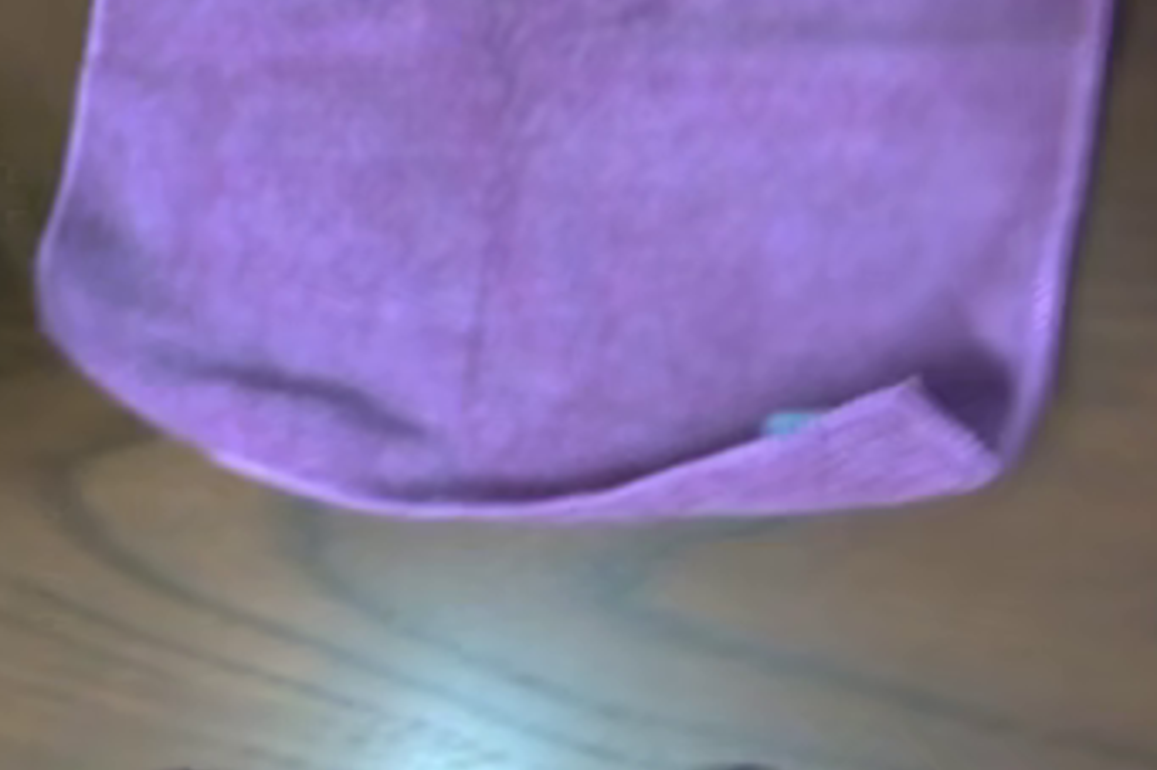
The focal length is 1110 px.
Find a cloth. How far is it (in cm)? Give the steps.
Pixel: (564, 228)
Edge pixels: (66, 181), (1084, 181)
Span in pixels = 1084 - 66 = 1018 px
Actual span ≈ 29.7 cm
Depth = focal length × actual span / span in pixels = 1110 × 29.7 / 1018 = 32.4 cm
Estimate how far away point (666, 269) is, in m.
0.29
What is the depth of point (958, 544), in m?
0.26
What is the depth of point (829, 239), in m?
0.27
